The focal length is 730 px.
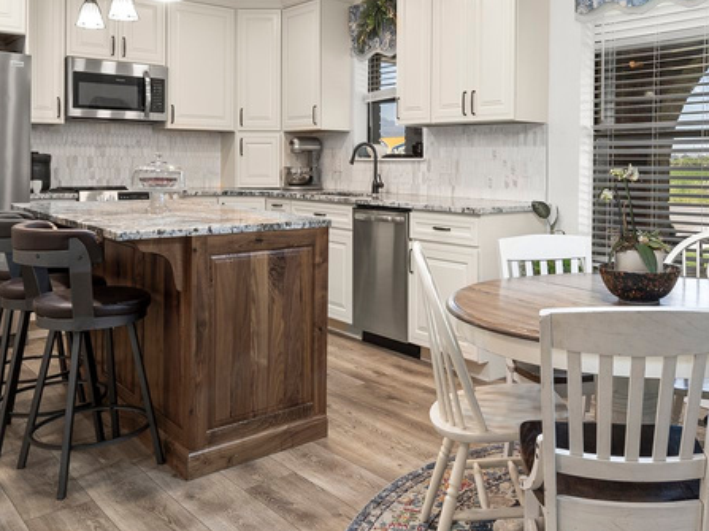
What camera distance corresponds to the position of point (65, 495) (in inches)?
114

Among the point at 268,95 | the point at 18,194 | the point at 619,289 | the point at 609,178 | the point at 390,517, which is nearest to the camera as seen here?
the point at 619,289

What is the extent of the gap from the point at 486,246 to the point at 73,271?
7.17ft

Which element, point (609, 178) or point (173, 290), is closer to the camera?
point (173, 290)

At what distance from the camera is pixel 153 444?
323cm

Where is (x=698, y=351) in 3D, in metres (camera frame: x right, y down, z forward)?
(0.69, 0.17, 1.42)

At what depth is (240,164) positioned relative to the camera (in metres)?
6.20

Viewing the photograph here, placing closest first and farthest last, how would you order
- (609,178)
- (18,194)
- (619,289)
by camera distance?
(619,289)
(609,178)
(18,194)

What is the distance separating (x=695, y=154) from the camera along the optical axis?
3.54 m

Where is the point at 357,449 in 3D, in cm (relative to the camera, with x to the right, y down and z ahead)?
(4, 75, 324)

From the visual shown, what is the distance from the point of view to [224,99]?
6117 mm

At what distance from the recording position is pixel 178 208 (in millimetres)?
3768

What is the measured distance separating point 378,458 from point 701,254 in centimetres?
174

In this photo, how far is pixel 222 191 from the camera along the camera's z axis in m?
6.14

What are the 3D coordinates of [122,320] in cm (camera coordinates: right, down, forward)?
(-86, 19, 300)

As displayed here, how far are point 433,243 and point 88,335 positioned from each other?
1886 millimetres

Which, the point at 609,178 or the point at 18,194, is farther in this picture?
the point at 18,194

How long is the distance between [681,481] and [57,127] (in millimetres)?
5302

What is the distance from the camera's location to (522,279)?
8.75ft

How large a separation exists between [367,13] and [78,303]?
3.46m

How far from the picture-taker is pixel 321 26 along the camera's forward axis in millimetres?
5660

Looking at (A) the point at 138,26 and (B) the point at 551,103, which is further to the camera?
(A) the point at 138,26

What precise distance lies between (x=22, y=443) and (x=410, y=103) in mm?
2867
